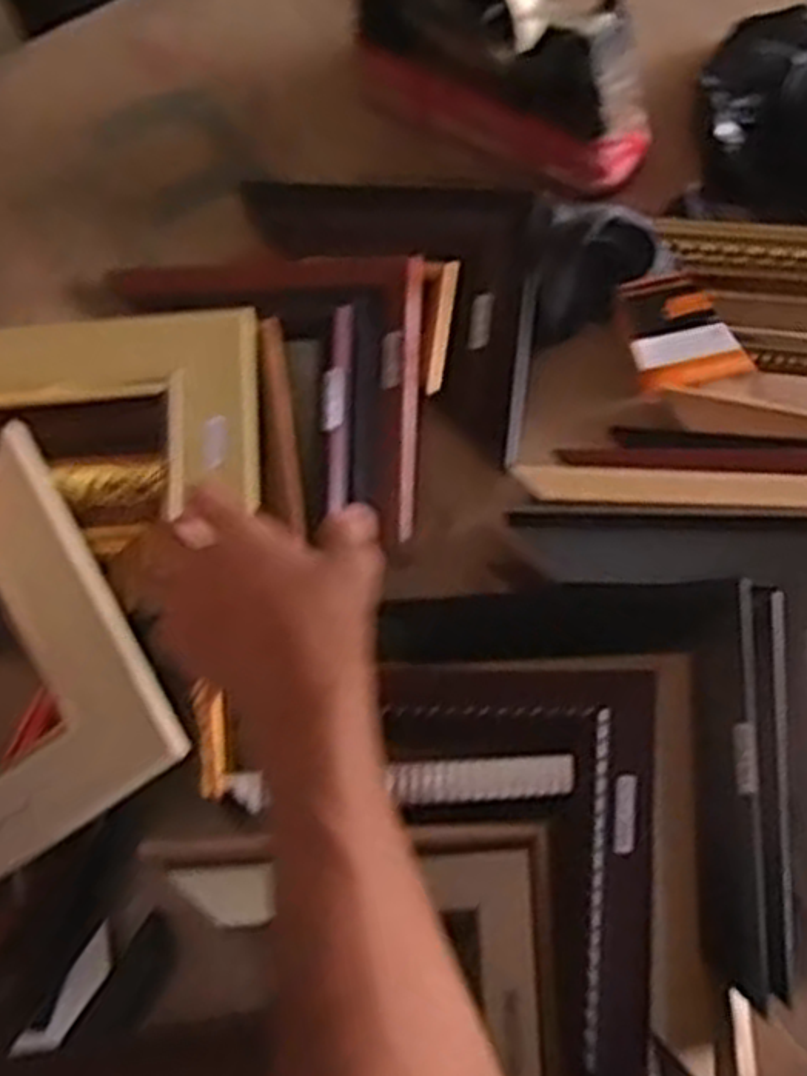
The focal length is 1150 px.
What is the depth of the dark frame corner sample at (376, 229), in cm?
70.9
